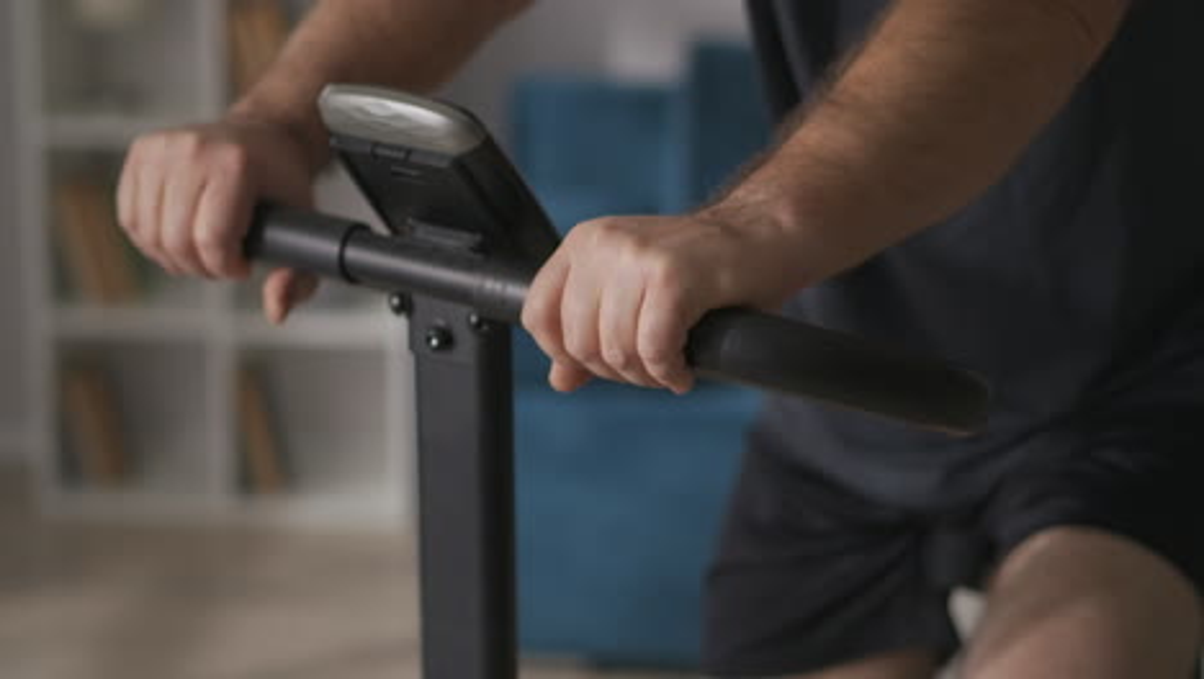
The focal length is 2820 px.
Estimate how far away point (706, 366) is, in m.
2.018
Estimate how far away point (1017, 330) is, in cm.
246.6
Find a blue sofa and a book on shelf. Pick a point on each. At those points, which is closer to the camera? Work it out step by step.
Blue sofa: pixel (611, 435), depth ≈ 411.0 cm
Book on shelf: pixel (93, 243), depth ≈ 480.8 cm
Comparison: 411.0 < 480.8
Closer to the camera: blue sofa
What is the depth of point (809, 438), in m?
2.604
